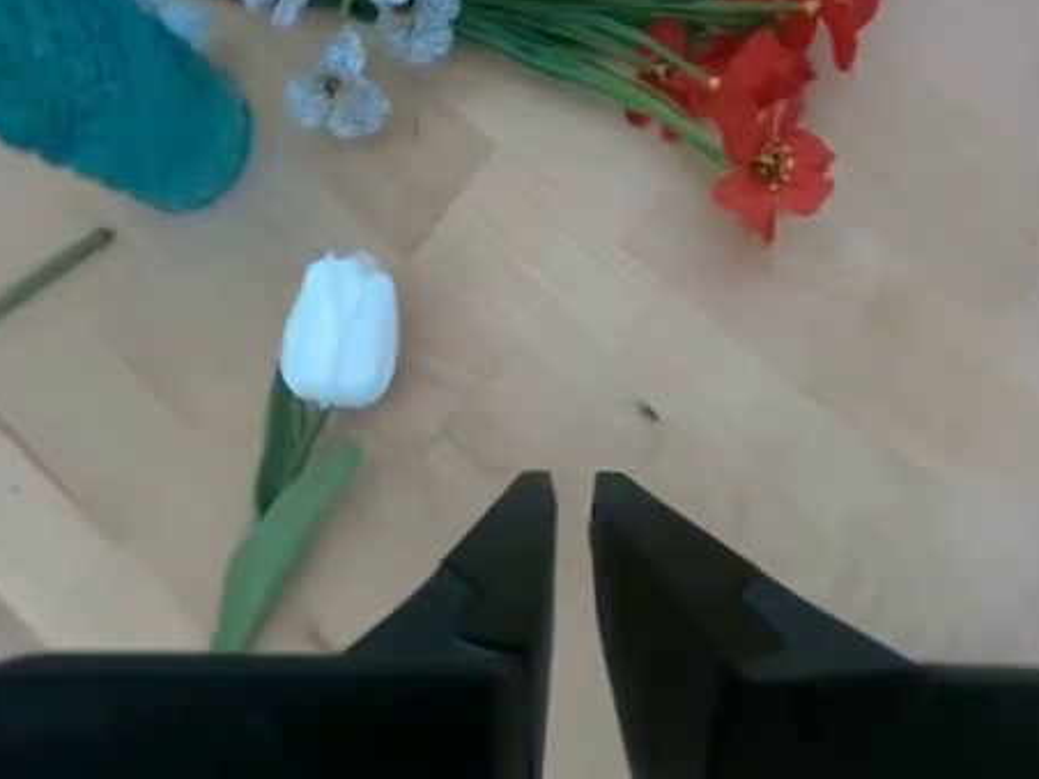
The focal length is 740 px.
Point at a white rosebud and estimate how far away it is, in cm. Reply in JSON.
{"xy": [343, 332], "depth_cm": 21.2}
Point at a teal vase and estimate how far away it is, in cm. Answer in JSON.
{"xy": [1, 33], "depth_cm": 16.3}
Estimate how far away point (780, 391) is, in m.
0.221
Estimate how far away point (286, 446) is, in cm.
24.4
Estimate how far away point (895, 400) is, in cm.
21.6
